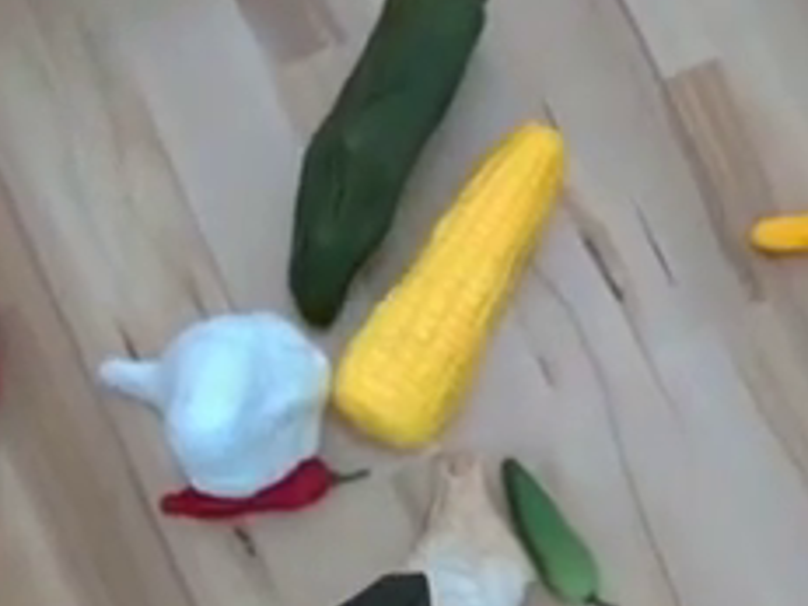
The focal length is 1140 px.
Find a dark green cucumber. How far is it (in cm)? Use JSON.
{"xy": [379, 131], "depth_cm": 37.4}
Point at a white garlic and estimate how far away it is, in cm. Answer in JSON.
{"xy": [246, 401], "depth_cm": 33.8}
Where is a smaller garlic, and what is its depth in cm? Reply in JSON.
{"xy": [470, 586], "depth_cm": 35.5}
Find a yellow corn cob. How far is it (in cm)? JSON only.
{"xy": [449, 288], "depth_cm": 36.7}
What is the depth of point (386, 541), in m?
0.388
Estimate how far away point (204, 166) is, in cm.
39.5
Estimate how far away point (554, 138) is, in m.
0.390
